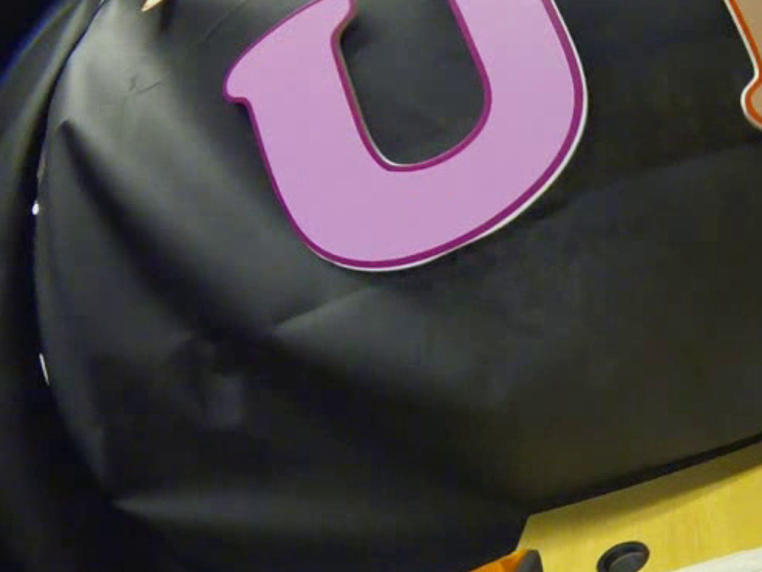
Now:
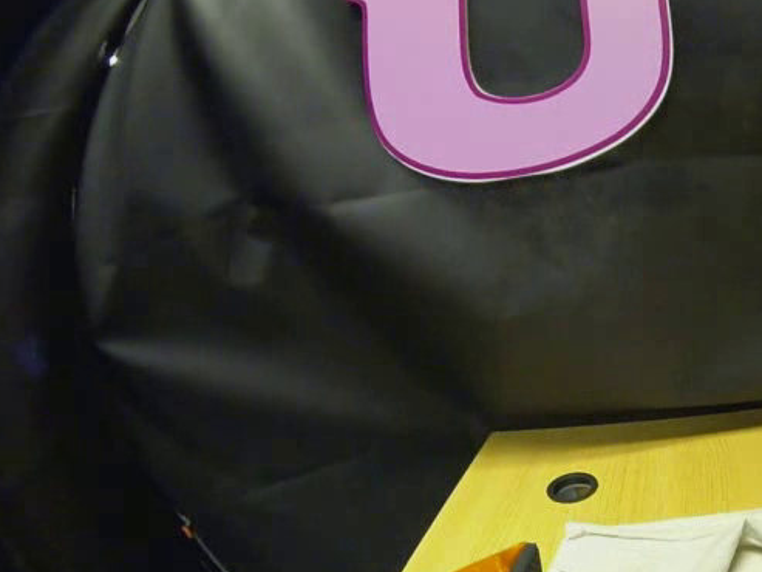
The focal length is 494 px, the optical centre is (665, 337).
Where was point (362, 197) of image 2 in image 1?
[307, 309]
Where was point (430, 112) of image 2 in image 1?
[346, 200]
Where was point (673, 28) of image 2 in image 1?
[573, 38]
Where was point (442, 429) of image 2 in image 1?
[478, 524]
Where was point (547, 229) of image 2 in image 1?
[511, 293]
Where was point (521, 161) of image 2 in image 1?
[457, 228]
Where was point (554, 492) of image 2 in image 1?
[605, 568]
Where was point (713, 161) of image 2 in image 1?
[666, 172]
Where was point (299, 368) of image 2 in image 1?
[309, 494]
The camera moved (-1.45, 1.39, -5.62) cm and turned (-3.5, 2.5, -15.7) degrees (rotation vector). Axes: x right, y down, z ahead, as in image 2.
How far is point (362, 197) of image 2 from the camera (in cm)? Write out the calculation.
Match in image 1: (307, 309)
Lens distortion: too large to triangulate
Estimated depth ≈ 38.0 cm
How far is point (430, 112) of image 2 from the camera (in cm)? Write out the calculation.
Match in image 1: (346, 200)
Lens distortion: too large to triangulate
Estimated depth ≈ 35.1 cm
